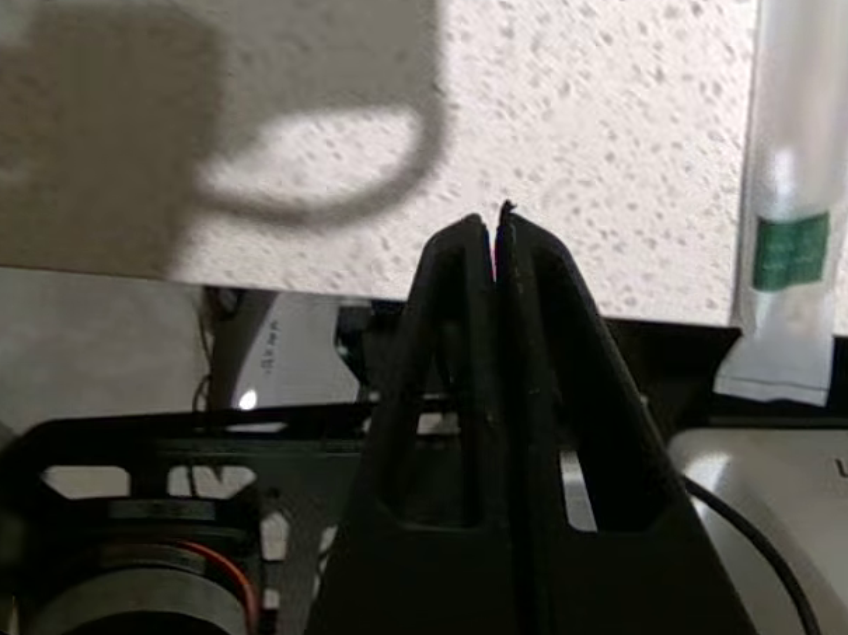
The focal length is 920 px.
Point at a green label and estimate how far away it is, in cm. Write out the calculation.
Pixel: (792, 241)
Edge pixels: (754, 251), (826, 251)
Size in the image = 826 - 754 = 72 px
Actual size ≈ 2.6 cm
Depth = focal length × actual size / size in the image = 920 × 2.6 / 72 = 33.2 cm
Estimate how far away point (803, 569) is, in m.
0.370
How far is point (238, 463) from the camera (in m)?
0.376
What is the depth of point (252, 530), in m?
0.386
